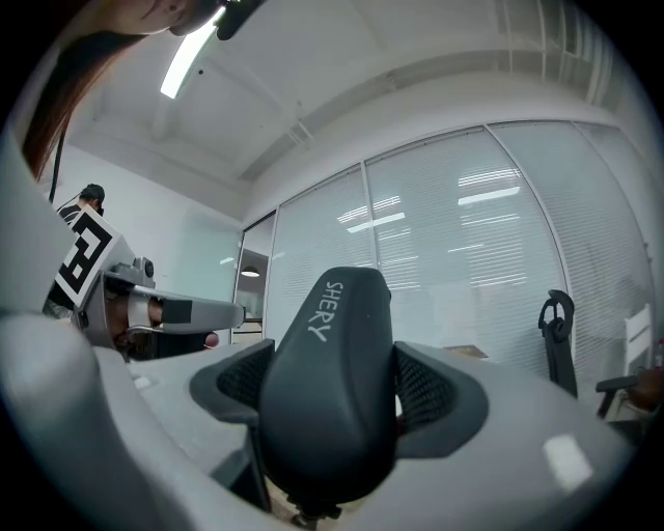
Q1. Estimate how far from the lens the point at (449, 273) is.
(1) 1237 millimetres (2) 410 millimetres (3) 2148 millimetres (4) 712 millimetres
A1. 4

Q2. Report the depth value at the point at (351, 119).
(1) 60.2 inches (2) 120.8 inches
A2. 1

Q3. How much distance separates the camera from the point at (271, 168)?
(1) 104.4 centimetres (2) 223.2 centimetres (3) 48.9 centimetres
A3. 2

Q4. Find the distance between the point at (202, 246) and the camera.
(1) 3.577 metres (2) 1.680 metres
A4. 2

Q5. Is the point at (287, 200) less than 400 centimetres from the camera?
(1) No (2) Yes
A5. 2

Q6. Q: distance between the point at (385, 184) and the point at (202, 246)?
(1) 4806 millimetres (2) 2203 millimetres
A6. 2

